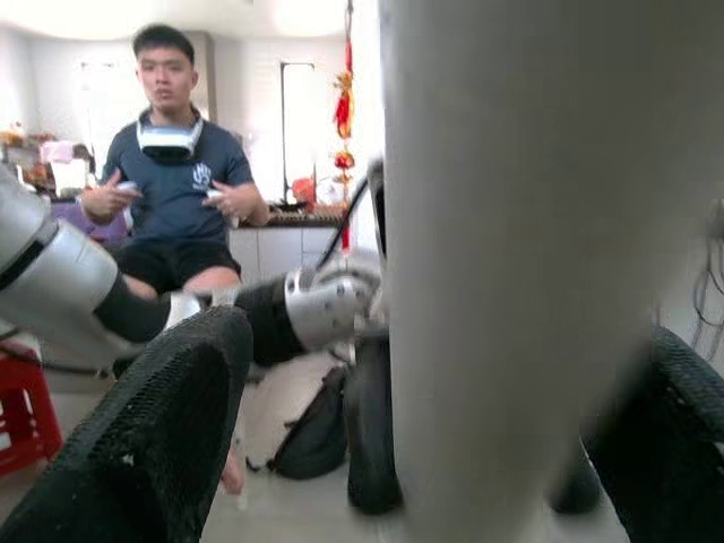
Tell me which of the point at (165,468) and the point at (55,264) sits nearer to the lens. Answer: In this photo, of the point at (165,468) and the point at (55,264), the one closer to the camera is the point at (165,468).
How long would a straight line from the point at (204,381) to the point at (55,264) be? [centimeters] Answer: The segment joining the point at (204,381) and the point at (55,264) has a length of 24.5 cm.
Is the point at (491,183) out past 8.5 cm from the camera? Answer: nope
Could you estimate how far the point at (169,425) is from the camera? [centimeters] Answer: The camera is separated from the point at (169,425) by 6.6 cm.
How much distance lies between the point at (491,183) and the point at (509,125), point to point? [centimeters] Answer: The point at (509,125) lies at a distance from the point at (491,183) of about 0.8 cm.
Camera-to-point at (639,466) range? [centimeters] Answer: Measured from the camera, the point at (639,466) is 7.1 cm away.
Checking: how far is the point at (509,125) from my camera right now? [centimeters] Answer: Seen from the camera, the point at (509,125) lies at a depth of 6.0 cm.
